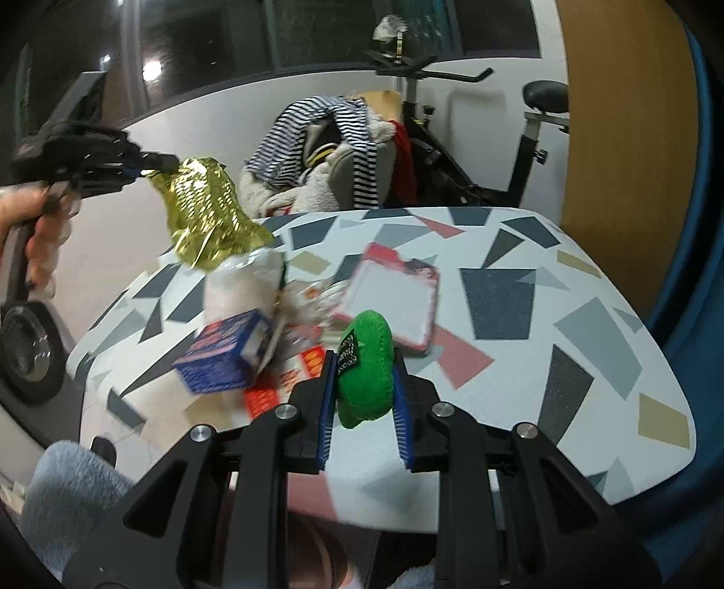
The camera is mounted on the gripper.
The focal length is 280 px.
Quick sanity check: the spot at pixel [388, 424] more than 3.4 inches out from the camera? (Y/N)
Y
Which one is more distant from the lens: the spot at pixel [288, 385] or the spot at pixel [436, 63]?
spot at pixel [436, 63]
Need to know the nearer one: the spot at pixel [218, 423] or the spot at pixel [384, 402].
spot at pixel [384, 402]
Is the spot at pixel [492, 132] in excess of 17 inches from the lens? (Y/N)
Y
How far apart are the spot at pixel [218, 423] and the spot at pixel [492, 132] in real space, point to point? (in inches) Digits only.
54.3
